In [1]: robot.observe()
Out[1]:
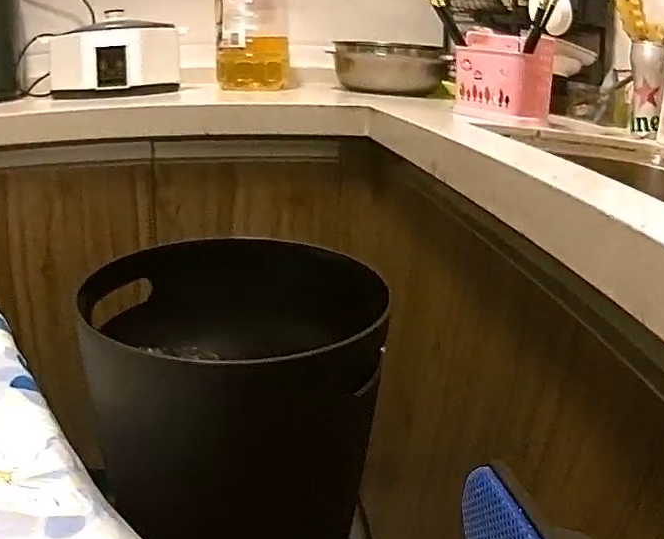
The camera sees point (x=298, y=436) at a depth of thirty-six centimetres.
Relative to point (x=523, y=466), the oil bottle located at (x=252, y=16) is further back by sixty-eight centimetres.
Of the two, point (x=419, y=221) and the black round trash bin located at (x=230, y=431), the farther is point (x=419, y=221).
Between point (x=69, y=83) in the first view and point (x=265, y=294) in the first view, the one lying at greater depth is point (x=69, y=83) in the first view.
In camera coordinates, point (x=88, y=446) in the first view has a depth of one hundred nine centimetres.
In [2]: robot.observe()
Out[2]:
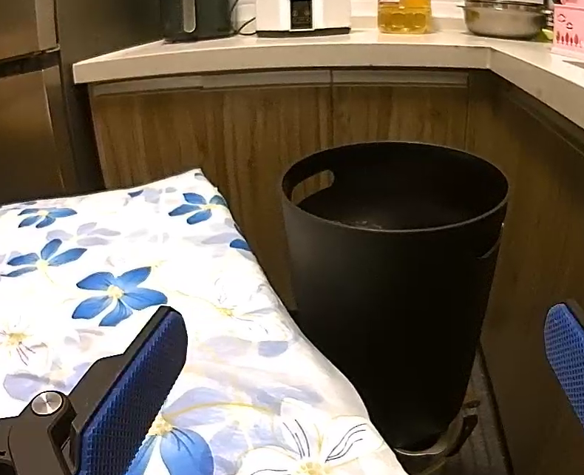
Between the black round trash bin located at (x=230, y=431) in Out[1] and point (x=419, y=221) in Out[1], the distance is fifty-two centimetres.
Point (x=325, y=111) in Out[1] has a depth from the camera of ninety-two centimetres.
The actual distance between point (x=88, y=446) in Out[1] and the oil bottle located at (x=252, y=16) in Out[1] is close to ninety-three centimetres.
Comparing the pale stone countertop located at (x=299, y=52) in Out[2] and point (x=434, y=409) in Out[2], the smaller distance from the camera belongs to point (x=434, y=409) in Out[2].
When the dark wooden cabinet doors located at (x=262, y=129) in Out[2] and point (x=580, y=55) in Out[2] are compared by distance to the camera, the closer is point (x=580, y=55) in Out[2].
